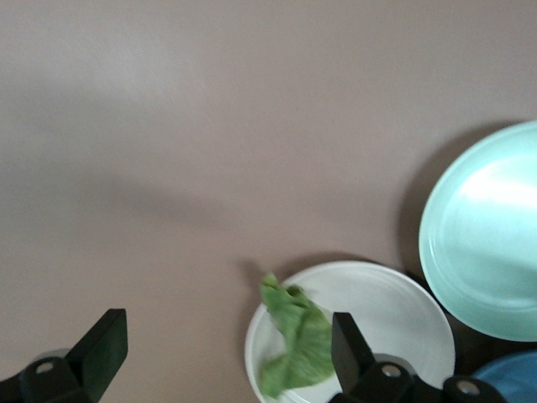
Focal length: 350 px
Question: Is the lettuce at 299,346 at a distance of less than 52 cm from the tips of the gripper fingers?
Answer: Yes.

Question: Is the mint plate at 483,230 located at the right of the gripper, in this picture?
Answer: Yes.

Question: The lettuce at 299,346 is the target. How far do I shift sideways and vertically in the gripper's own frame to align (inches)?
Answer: Right: 2.2 in, then down: 4.1 in.

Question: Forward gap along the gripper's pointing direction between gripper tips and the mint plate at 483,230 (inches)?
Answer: Roughly 6.2 in.

